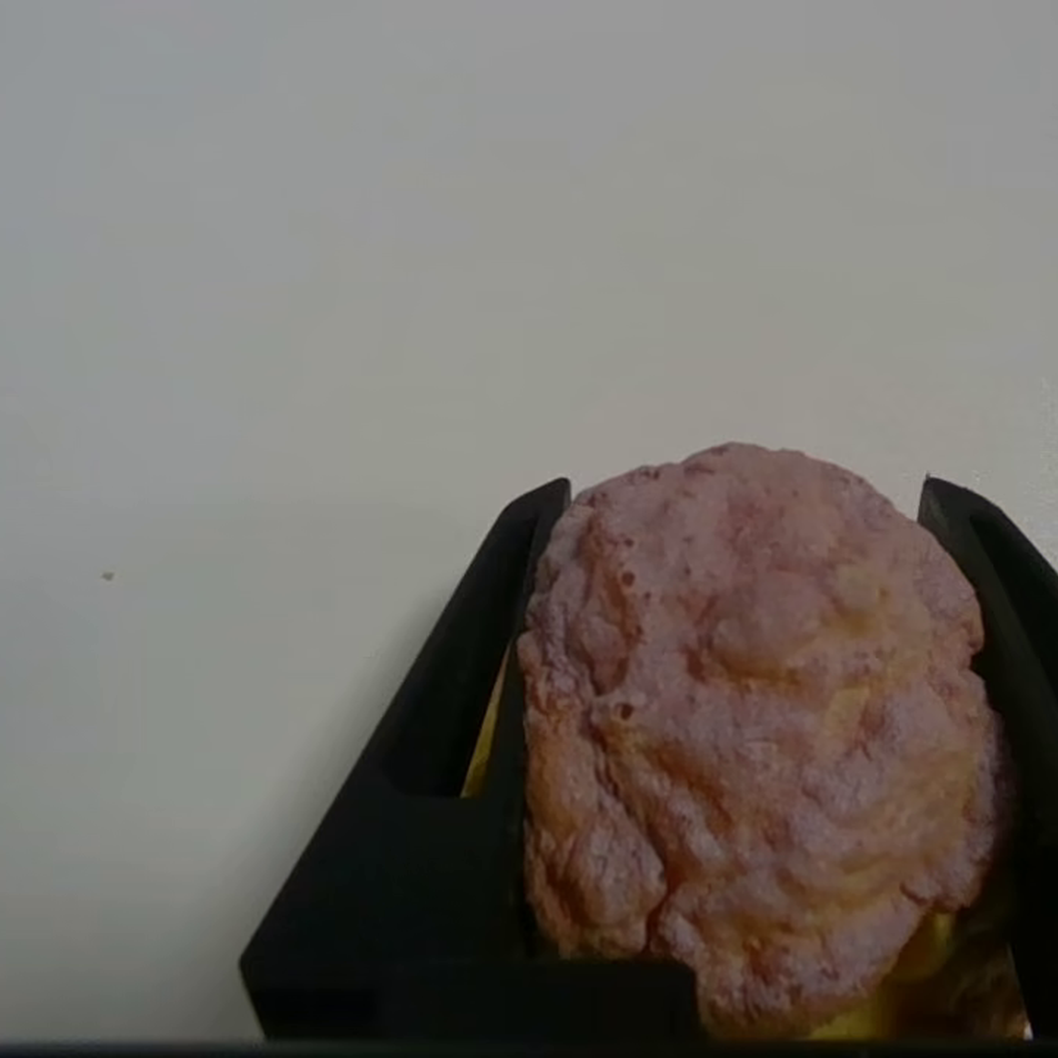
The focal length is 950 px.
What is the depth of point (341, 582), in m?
0.143
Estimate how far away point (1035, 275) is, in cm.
17.0
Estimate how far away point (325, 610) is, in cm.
14.1
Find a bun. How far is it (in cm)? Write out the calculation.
Pixel: (751, 720)
Edges: (527, 749), (1000, 732)
Apparent span = √((1000 − 527)² + (749 − 732)²) = 473 px
Actual span ≈ 4.7 cm
Distance = focal length × actual span ÷ apparent span = 950 × 4.7 ÷ 473 = 9.4 cm
